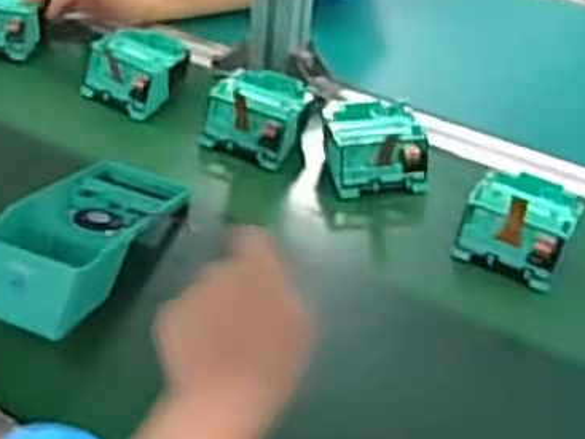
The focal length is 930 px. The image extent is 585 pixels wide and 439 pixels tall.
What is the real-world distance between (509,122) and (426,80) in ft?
0.391

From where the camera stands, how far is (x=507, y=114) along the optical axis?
36.71 inches

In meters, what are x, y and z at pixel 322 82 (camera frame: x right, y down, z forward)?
(0.027, -0.124, 0.841)

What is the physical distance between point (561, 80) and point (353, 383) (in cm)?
43.4

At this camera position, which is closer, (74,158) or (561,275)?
(561,275)

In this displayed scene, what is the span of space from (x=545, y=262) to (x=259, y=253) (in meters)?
0.257

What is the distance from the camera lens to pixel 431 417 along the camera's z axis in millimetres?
682

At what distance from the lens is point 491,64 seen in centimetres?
100.5

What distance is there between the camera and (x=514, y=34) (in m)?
1.038

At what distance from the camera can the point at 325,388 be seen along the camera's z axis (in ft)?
2.334

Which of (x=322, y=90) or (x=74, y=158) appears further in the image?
(x=322, y=90)

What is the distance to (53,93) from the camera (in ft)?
2.663

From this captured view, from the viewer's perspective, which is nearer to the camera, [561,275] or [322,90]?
[561,275]

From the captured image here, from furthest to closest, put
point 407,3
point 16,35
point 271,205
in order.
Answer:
point 407,3 → point 16,35 → point 271,205

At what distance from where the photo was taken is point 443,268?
0.688m

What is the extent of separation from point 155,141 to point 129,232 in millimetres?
171

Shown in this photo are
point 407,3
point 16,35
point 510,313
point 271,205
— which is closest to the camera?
point 510,313

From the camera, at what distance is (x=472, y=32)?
1.042m

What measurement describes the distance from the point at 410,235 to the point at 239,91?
0.586 ft

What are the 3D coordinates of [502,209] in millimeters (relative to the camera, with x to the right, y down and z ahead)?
(149, -7, 675)

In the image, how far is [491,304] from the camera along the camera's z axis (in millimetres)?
663

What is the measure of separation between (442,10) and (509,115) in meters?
0.202

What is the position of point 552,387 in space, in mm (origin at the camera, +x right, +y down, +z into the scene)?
(172, 111, 633)
